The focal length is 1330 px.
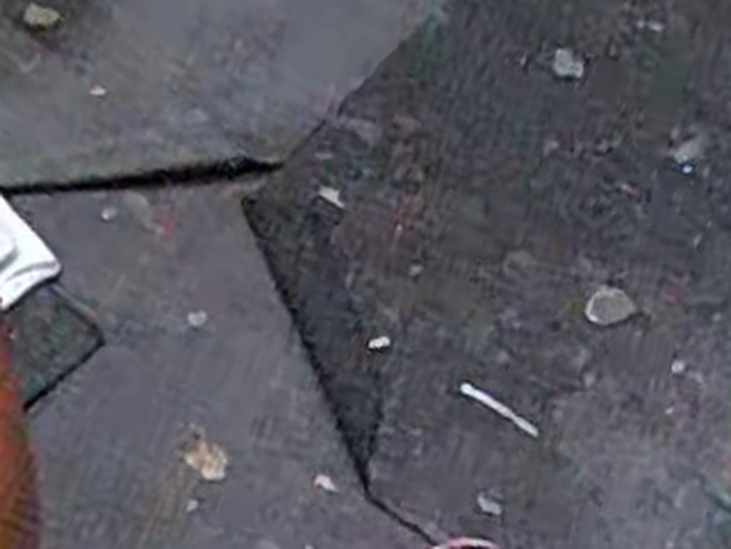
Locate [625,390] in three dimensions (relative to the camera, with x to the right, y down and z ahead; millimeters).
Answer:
(139, 63, 706)

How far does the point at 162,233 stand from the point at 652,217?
28.2cm

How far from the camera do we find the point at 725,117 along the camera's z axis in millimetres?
825

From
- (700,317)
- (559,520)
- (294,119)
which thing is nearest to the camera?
(559,520)

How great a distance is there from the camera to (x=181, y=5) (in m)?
0.863

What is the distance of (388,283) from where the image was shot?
752 mm

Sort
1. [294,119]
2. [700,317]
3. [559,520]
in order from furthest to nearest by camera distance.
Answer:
[294,119], [700,317], [559,520]

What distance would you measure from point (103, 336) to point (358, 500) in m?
0.170

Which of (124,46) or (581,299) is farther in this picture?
(124,46)

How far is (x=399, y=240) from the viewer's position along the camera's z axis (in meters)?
0.767

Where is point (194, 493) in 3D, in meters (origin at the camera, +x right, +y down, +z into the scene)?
(-0.085, 0.110, 0.688)

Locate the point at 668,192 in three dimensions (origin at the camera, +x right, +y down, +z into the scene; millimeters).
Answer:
(181, -50, 788)

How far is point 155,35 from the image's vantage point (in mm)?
855

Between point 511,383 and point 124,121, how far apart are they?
0.293m

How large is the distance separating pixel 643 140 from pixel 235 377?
29.2 cm

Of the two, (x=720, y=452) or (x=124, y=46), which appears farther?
(x=124, y=46)

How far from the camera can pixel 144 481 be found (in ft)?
2.258

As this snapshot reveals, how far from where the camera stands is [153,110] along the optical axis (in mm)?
827

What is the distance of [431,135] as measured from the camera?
2.647 ft

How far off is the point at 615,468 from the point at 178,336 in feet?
0.805

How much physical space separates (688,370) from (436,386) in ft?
0.457

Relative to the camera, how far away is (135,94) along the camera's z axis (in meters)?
0.831

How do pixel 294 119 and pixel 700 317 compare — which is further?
pixel 294 119
